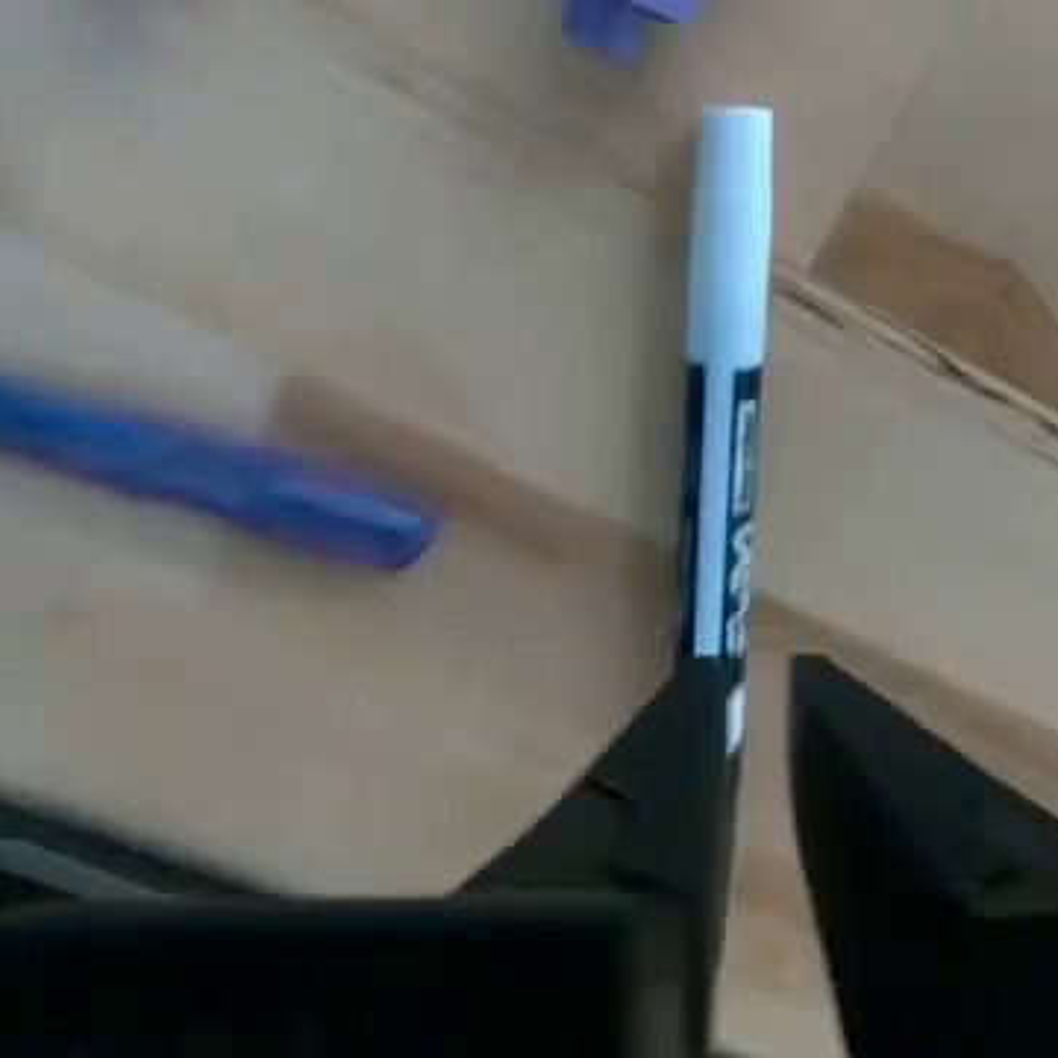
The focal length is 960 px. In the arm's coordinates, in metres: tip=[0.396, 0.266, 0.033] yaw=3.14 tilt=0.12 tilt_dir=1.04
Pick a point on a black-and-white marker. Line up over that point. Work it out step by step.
Black-and-white marker: at (730, 383)
Spot straight below the gripper: (757, 577)
Error right in the image ≈ -0.004 m
Error up in the image ≈ 0.028 m
Image right, in the arm's axes = (cos(yaw), sin(yaw)) = (cos(3.14), sin(3.14)) = (-1.000, 0.002)
Image up, in the arm's axes = (-sin(yaw), cos(yaw)) = (-0.002, -1.000)
Move = error right × image right + error up × image up = -0.004 × (-1.000, 0.002) + 0.028 × (-0.002, -1.000) = (0.004, -0.028) m
Goal = tip + move = (0.396, 0.266) + (0.004, -0.028) = (0.400, 0.238) m
Distance to move = √(0.004² + (-0.028)²) = 0.028 m
Lined up already (within 0.02 m)? 0.028 ≥ 0.02, so no
